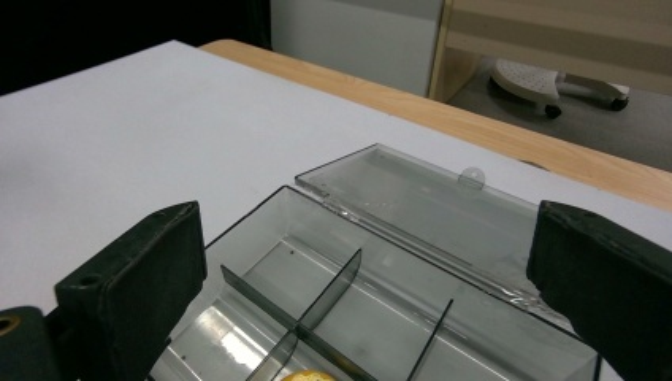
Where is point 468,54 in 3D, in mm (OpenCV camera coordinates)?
(620, -631, 1600)

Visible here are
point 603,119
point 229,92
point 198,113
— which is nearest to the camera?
point 198,113

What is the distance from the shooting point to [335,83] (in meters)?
0.479

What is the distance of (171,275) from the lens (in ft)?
0.244

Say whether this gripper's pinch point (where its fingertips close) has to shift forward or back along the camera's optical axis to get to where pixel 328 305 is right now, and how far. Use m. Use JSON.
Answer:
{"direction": "forward", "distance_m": 0.086}

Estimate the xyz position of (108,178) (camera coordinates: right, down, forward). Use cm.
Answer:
(-19.9, -1.0, 30.1)

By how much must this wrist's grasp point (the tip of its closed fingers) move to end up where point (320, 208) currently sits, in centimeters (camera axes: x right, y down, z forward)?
(-1.8, 0.5, 10.1)

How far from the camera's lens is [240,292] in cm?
21.2

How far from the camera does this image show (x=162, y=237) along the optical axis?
0.071 metres

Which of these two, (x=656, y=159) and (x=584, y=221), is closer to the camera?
(x=584, y=221)

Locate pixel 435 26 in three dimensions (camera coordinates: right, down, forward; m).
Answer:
(0.373, -0.613, 1.284)

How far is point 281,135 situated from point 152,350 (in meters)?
0.293

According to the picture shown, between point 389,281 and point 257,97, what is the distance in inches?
11.27

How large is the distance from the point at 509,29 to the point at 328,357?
4.282ft

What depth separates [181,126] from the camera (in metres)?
0.365

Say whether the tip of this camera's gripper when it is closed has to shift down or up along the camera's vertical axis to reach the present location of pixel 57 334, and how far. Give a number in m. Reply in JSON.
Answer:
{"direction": "down", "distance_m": 0.017}

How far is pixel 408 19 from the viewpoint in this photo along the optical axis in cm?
132.9

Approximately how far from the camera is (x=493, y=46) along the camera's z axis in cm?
121.4

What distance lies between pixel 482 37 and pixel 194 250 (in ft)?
4.541

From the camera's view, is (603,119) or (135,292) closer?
(135,292)

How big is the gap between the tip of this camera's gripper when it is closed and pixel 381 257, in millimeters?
99

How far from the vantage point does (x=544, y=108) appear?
156.6 cm

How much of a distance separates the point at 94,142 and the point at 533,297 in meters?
0.396

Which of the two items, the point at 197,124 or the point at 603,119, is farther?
the point at 603,119

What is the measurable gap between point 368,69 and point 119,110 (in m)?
1.308

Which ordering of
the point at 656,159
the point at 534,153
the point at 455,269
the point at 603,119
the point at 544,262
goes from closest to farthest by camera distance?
the point at 544,262 < the point at 455,269 < the point at 534,153 < the point at 656,159 < the point at 603,119

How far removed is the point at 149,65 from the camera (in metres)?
0.486
